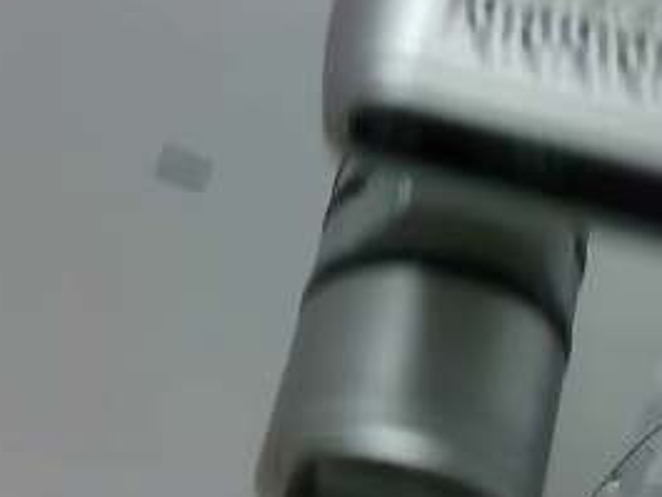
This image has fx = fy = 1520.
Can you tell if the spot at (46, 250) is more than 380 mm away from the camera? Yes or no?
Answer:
yes
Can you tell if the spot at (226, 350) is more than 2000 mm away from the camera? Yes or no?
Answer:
no
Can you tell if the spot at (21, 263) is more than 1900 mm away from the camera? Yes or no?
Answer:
no
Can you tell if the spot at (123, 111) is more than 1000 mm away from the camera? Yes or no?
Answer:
no
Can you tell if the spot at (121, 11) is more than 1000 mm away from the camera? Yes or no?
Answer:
no
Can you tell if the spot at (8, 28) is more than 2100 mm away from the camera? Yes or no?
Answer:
no
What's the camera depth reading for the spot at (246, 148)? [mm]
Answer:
Its depth is about 836 mm.
